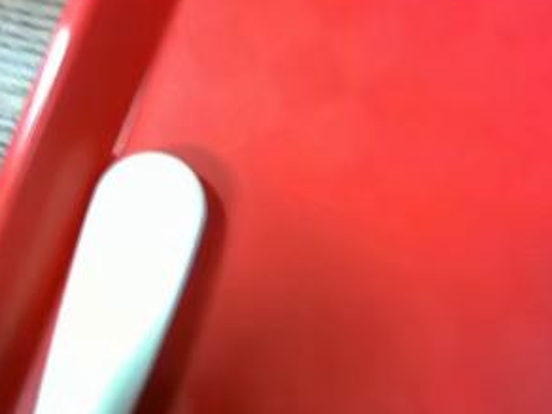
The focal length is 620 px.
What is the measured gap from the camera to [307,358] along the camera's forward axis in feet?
0.380

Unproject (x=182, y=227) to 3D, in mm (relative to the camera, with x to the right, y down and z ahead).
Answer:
(-18, 4, 114)

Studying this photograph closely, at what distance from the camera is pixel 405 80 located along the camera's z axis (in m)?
0.122

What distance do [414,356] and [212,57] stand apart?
0.225 ft

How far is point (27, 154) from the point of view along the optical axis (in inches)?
4.26

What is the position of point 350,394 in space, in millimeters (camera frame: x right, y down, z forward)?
(13, 34, 114)

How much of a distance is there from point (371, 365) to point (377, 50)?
5.9 cm

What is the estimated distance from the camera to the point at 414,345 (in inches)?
4.54

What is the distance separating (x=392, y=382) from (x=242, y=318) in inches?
1.15

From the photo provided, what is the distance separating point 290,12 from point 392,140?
0.032 metres

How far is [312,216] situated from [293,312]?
18 mm

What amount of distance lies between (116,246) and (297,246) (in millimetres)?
34

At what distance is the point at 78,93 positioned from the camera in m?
0.114

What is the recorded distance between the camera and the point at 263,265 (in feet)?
0.389

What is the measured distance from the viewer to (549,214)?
0.386 feet

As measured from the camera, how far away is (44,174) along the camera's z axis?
0.369 ft

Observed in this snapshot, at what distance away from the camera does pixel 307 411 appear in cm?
11.4

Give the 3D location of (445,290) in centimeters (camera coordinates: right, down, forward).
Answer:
(2.9, 1.5, 11.6)
